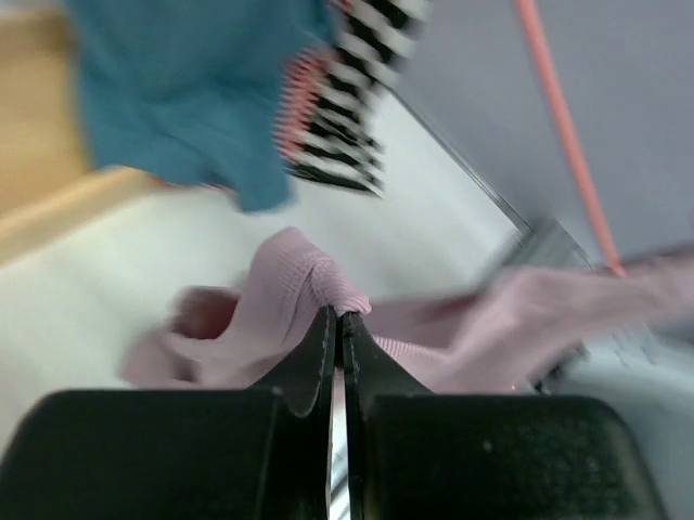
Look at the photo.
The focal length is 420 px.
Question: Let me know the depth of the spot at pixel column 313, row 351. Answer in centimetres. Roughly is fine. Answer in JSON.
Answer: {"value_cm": 10}

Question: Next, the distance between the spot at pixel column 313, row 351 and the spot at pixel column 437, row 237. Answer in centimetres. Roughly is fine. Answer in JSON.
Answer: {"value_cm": 55}

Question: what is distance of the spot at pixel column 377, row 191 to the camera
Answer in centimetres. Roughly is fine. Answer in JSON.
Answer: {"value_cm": 62}

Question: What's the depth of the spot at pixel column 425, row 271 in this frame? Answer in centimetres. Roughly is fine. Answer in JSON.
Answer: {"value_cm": 60}

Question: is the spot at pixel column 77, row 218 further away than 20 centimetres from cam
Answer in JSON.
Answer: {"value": true}

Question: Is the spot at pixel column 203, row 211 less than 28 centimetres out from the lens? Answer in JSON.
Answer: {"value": false}

